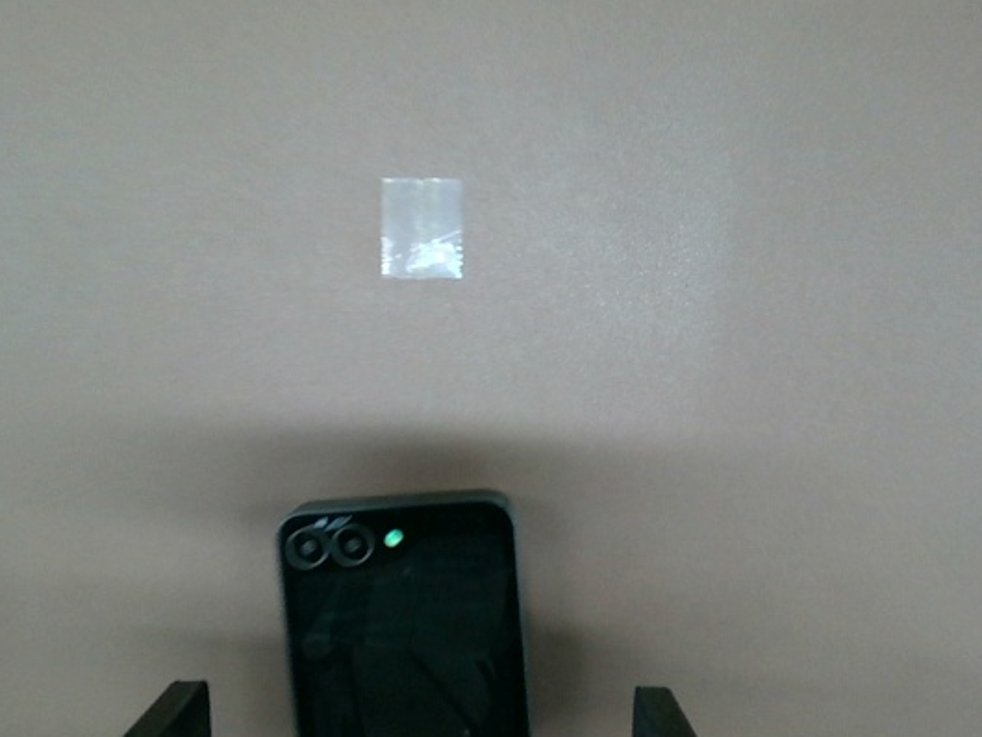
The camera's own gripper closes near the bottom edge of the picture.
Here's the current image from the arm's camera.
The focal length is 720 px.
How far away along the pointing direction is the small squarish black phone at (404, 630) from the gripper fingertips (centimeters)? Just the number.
4.4
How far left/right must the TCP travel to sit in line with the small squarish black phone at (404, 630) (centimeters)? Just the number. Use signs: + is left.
0.8
